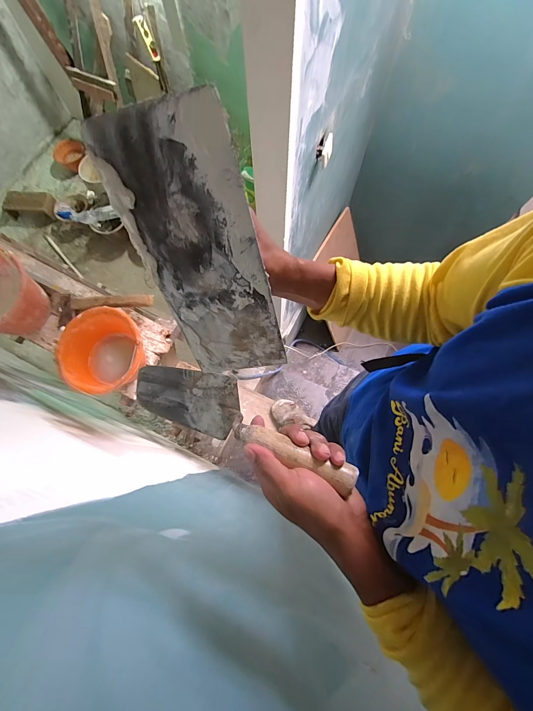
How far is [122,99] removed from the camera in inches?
84.07

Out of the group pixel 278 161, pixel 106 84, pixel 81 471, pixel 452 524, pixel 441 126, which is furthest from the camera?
pixel 106 84

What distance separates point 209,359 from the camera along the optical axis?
38.4cm

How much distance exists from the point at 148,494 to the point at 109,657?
0.531 meters

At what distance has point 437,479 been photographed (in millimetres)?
278

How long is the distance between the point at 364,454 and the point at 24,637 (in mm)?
396

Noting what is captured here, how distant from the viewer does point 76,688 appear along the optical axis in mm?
241

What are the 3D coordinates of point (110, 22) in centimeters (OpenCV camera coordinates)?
(-91.1, -194.7, 185.6)

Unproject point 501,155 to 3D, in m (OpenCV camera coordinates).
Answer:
(1.206, -1.023, 1.630)

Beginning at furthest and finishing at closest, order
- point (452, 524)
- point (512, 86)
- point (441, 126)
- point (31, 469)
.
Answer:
point (441, 126) > point (512, 86) > point (31, 469) > point (452, 524)

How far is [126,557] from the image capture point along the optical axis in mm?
455

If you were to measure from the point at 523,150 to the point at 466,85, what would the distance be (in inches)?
16.95

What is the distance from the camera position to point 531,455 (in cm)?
18.6

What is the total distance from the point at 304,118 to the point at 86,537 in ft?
3.398

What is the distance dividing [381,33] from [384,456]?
1711 mm

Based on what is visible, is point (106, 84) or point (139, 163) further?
point (106, 84)

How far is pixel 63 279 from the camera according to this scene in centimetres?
116.6

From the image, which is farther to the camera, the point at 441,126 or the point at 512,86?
the point at 441,126

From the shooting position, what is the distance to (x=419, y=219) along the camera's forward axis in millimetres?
2133

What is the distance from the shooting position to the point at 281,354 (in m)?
0.372

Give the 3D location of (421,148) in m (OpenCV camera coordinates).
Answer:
(0.867, -1.151, 1.772)

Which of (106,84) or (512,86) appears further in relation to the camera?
(106,84)

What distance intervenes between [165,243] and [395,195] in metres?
2.224
